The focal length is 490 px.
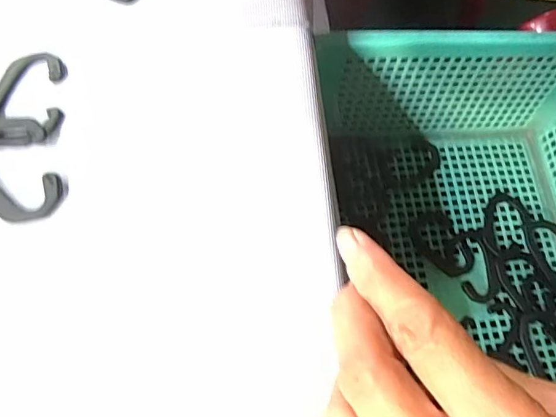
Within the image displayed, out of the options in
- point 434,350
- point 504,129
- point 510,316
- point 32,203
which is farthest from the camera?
point 504,129

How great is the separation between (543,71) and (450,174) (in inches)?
4.00

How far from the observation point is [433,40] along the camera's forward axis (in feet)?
1.004

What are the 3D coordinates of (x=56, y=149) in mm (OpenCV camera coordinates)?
(-101, -28, 229)

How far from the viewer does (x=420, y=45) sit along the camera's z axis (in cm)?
30.5

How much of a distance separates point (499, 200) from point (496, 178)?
0.065 feet

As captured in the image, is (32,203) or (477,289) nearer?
(32,203)

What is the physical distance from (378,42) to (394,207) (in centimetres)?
12.8

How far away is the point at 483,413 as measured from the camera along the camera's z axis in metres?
0.121

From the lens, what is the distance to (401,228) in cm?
36.6

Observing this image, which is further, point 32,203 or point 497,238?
point 497,238

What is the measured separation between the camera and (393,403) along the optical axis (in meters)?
0.129

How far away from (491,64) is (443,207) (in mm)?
113

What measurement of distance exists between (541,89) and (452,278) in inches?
6.29

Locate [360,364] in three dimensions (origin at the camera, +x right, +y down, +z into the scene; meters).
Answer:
(0.023, 0.042, 0.137)

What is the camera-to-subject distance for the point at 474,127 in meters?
0.388

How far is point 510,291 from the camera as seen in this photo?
0.357 m

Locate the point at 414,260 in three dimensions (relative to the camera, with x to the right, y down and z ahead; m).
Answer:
(0.101, 0.038, 0.359)

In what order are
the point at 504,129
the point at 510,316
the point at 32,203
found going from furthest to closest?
the point at 504,129 → the point at 510,316 → the point at 32,203

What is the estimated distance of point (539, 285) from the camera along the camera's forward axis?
1.183 ft

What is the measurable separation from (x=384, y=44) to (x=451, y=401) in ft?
0.767

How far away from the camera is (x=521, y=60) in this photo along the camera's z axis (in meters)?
0.327

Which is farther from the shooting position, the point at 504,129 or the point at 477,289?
the point at 504,129
